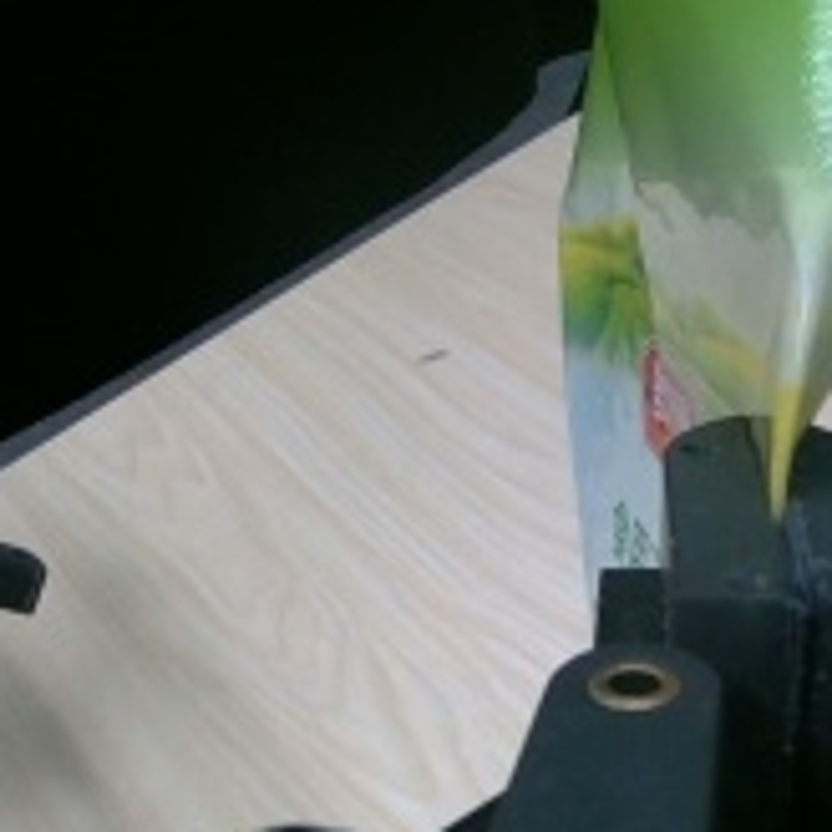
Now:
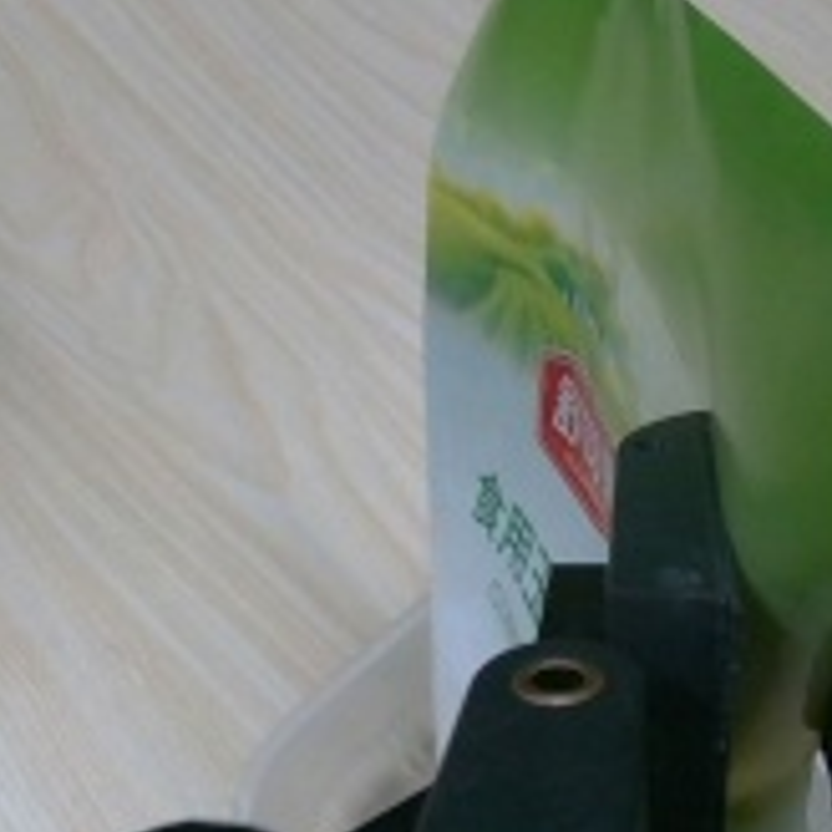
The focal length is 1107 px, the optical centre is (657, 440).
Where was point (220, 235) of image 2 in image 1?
[381, 601]
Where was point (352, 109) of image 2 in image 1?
[476, 494]
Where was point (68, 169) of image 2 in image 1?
[270, 559]
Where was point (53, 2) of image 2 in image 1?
[258, 433]
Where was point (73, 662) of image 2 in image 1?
out of view
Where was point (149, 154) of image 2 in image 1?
[328, 542]
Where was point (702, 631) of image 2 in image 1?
on the gripper
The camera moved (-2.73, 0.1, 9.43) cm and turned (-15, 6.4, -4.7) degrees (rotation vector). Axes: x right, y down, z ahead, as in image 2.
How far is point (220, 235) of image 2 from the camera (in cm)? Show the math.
Match in image 1: (381, 601)
Lens distortion: small
With the camera's turn undone = (381, 601) rotated by (15, -6.4, 4.7) degrees = (244, 281)
Disparity in y = 281 - 235 = 46 px
Pixels from centre = 281 - 440 = -159 px
Depth = (focal length * move down - pixels from centre * move ahead) / disparity = (1107 * 0.1 - (-159) * 9.43) / 46 = (110.7 - (-1499.37)) / 46 = 1610.07 / 46 = 35.0 cm
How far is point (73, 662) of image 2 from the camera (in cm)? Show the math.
Match in image 1: out of view, so can't triangulate
Estimated depth ~ 28.0 cm
